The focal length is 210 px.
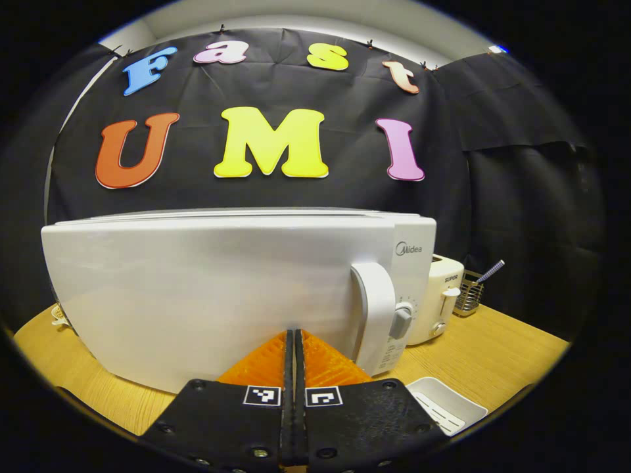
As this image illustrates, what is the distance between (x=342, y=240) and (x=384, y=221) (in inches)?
1.47

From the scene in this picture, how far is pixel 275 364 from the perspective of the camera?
0.092 m

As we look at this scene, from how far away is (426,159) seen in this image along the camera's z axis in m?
0.698

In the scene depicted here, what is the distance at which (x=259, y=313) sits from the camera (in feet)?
0.426

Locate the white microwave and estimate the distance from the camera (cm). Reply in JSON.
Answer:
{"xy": [211, 289], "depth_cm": 12.0}

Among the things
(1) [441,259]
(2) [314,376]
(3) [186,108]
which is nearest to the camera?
(2) [314,376]

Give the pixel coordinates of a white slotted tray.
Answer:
[446,406]

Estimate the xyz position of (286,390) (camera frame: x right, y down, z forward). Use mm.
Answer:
(-11, 76, 68)

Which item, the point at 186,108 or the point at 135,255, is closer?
the point at 135,255

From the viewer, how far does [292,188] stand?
60.4cm

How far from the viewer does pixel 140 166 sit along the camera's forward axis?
1.410 feet

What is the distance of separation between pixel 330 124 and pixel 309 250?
66.3 cm

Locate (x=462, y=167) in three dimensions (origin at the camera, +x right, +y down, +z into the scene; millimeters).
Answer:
(677, -357, 741)

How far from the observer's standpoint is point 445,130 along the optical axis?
28.07 inches

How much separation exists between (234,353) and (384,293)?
12.2cm

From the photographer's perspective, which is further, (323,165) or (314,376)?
(323,165)

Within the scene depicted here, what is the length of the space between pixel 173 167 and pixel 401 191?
734mm

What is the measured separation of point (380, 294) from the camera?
0.409 ft

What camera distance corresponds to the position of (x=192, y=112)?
476 millimetres

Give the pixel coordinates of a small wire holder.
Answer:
(469, 299)
